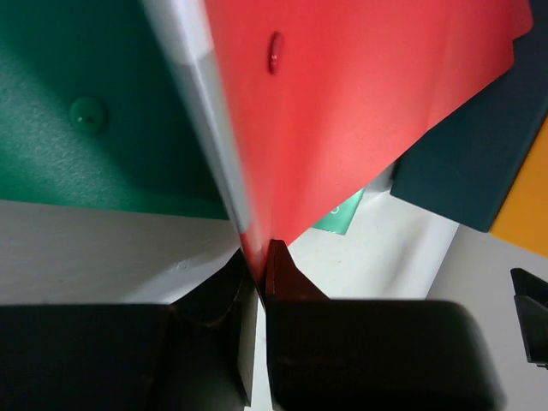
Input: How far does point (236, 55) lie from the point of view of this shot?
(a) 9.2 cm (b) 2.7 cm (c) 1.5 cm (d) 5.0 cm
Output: a
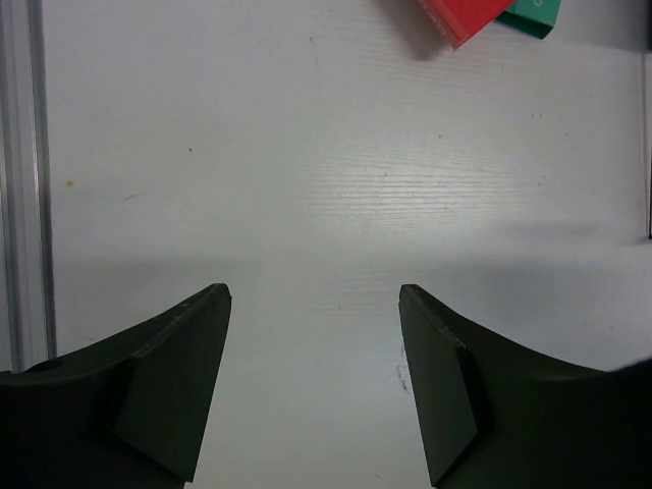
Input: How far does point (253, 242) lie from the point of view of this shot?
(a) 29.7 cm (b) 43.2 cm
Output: a
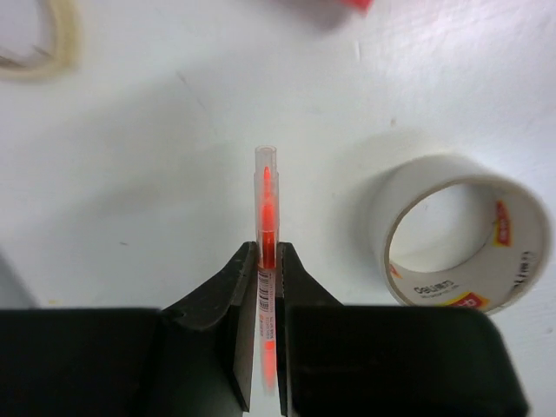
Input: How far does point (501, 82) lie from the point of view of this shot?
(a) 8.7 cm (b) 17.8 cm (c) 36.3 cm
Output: b
